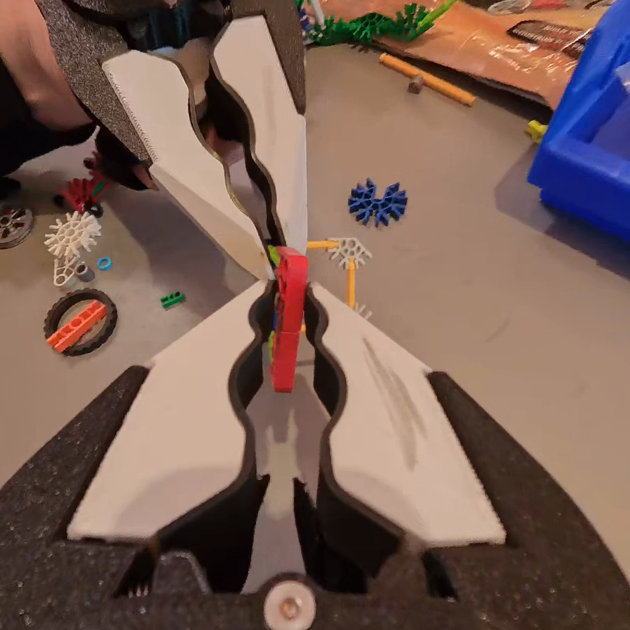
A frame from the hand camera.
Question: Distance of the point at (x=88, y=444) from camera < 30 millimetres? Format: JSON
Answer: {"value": false}

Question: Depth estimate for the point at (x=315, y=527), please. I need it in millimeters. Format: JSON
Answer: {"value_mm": 203}

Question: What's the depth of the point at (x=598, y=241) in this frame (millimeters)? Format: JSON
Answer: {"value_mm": 265}

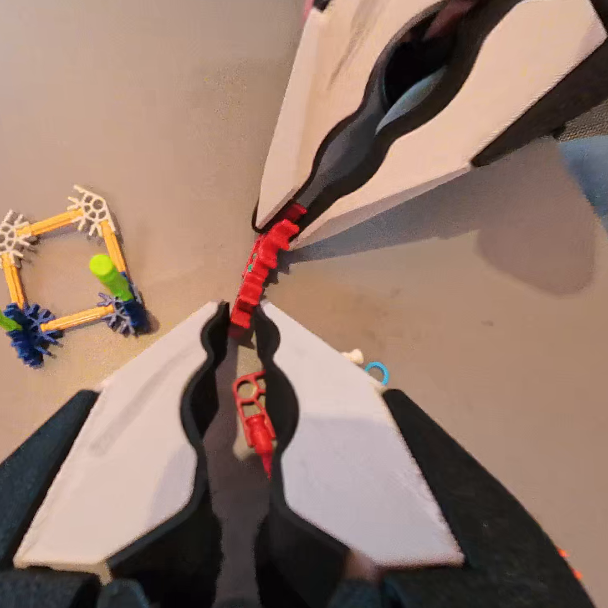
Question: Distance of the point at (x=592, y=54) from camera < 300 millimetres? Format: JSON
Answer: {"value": true}

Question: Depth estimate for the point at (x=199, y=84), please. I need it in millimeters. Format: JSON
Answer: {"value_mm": 192}

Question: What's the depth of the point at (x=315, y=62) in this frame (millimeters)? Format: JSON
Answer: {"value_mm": 131}

